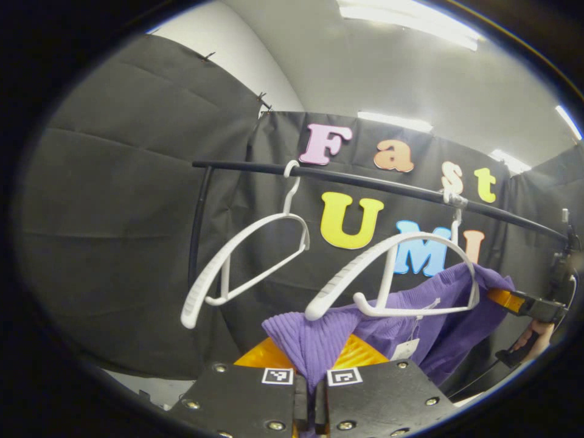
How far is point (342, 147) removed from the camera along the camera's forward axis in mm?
1118

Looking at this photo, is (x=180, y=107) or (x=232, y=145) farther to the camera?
(x=232, y=145)

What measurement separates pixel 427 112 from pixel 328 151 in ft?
8.385

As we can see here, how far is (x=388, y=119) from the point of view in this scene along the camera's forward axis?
9.112 ft

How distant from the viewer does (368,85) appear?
208.9 centimetres

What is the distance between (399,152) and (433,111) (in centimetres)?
224.4

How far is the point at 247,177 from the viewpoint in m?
1.111

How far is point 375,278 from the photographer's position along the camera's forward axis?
87.4 centimetres

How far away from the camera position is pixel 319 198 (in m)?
1.059

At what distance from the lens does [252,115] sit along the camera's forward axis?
1.233 metres

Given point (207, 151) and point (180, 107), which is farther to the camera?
point (207, 151)

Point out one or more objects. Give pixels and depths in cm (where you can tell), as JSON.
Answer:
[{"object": "black clothes rail", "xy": [378, 182], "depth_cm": 25.5}, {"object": "white plastic hanger", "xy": [396, 277]}]

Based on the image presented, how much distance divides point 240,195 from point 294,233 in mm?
400

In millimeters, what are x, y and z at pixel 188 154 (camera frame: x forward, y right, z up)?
(833, -524, 369)

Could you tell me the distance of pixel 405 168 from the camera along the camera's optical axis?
1016 millimetres

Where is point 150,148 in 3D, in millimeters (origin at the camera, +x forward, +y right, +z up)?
(631, -625, 349)

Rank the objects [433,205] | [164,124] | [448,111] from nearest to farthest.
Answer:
1. [164,124]
2. [433,205]
3. [448,111]

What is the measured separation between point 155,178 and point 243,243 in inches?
23.30
